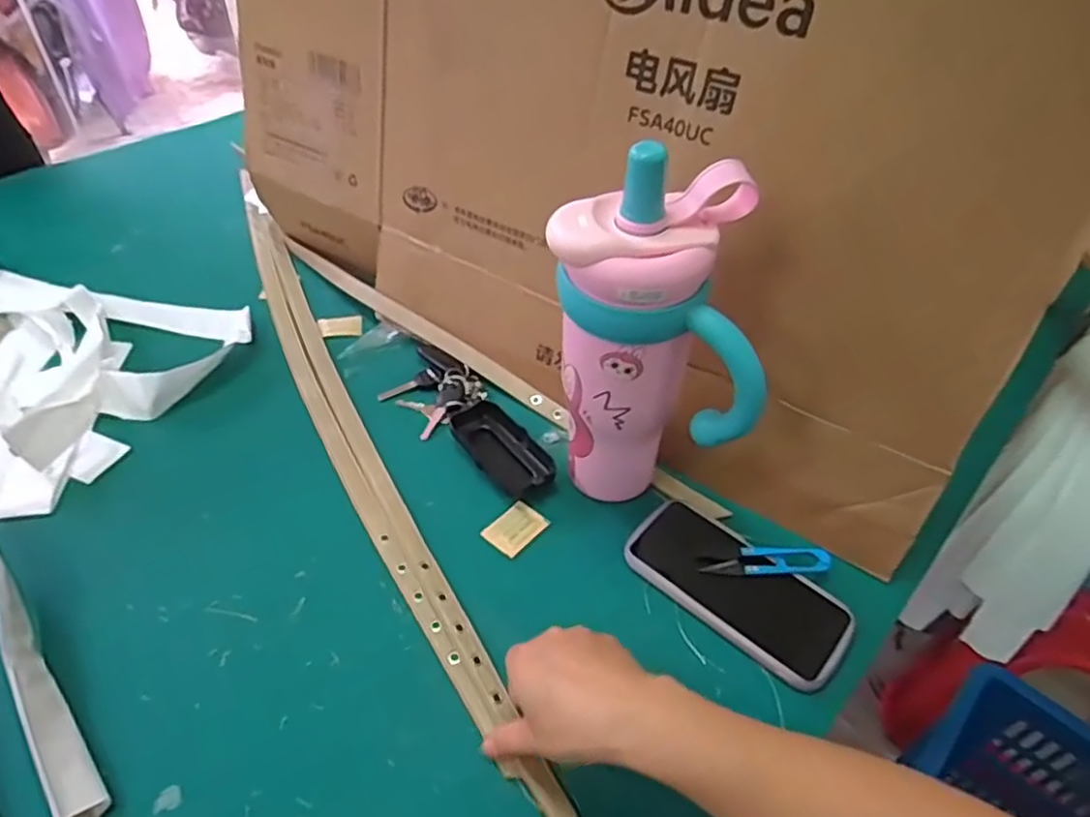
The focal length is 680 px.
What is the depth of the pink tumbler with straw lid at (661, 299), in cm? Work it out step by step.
Edges: (631, 146), (647, 488)
Physical span parallel to the image plane ≈ 25.0 cm
Apparent span = sqrt((647 - 631)^2 + (488 - 146)^2) = 342 px
Depth = focal length * physical span / apparent span = 680 * 25.0 / 342 = 49.7 cm
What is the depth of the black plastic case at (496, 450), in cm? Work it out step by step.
Edges: (462, 409), (542, 489)
Physical span parallel to the image plane ≈ 10.2 cm
Apparent span = sqrt((542 - 462)^2 + (489 - 409)^2) = 113 px
Depth = focal length * physical span / apparent span = 680 * 10.2 / 113 = 61.4 cm
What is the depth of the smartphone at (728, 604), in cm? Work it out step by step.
Edges: (642, 522), (841, 662)
Physical span parallel to the image plane ≈ 18.8 cm
Apparent span = sqrt((841 - 642)^2 + (662 - 522)^2) = 243 px
Depth = focal length * physical span / apparent span = 680 * 18.8 / 243 = 52.6 cm
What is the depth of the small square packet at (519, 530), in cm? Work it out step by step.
Edges: (494, 547), (535, 510)
Physical span parallel to the image plane ≈ 4.6 cm
Apparent span = sqrt((535 - 494)^2 + (547 - 510)^2) = 55 px
Depth = focal length * physical span / apparent span = 680 * 4.6 / 55 = 56.9 cm
